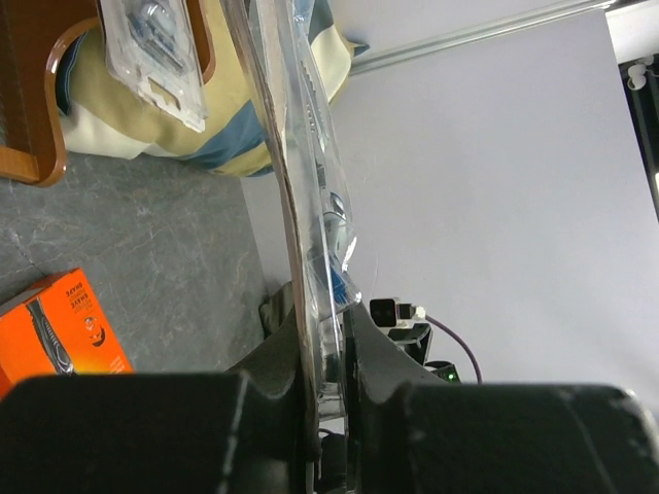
**Question:** How long would a straight line from the surface at (504, 443) to the surface at (45, 141) be, in millimetres? Just the number.
**Answer:** 370

**Question:** I'd like to know how much farther the surface at (573, 360) is than the surface at (504, 443) from where the camera is. Give it in millimetres. Just the number.
**Answer:** 905

**Question:** nearer the camera? the surface at (45, 141) or the surface at (279, 375)
**Answer:** surface at (279, 375)

**Question:** How much distance separates the camera from the surface at (193, 243), in millimetres? Just the number.
**Answer:** 607

**Question:** What's the depth of the surface at (548, 367) in this frame, in millimetres? Just the number.
**Answer:** 940

**Question:** Estimate the distance from the camera to the surface at (518, 129). Give it in millimetres. Just the number.
**Answer:** 949

